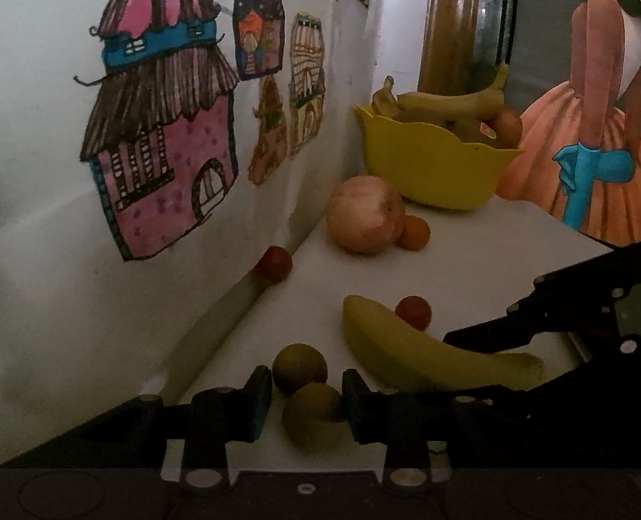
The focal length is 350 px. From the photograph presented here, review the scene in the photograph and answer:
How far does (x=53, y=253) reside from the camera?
0.08 metres

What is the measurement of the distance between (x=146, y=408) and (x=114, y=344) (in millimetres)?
32

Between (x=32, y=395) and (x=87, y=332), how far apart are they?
2.8cm

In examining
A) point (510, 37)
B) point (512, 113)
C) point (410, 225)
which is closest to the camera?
point (410, 225)

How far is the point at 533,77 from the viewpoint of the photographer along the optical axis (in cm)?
58.0

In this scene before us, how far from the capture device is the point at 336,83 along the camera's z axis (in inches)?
12.05

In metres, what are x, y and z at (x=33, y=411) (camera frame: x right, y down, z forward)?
(-0.080, 0.040, 0.065)

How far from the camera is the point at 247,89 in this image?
148 millimetres

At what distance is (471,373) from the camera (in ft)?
0.50

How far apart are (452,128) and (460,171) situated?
50mm

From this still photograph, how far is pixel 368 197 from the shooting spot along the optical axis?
262 mm

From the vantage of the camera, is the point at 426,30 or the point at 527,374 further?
the point at 426,30

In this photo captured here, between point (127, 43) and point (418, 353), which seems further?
point (418, 353)

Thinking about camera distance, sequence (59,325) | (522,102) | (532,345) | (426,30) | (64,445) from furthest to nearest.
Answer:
(522,102), (426,30), (532,345), (59,325), (64,445)

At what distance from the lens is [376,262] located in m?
0.28

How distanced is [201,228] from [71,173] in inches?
2.72

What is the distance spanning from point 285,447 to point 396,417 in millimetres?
78

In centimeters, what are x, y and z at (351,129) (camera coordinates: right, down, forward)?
(3.8, -15.6, 39.4)

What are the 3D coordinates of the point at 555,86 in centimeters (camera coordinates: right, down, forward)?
(52.3, -40.2, 57.4)

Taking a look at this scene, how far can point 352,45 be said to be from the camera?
33.4cm

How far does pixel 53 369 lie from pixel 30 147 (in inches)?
2.45

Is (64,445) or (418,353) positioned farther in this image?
(418,353)

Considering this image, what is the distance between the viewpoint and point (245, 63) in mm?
141
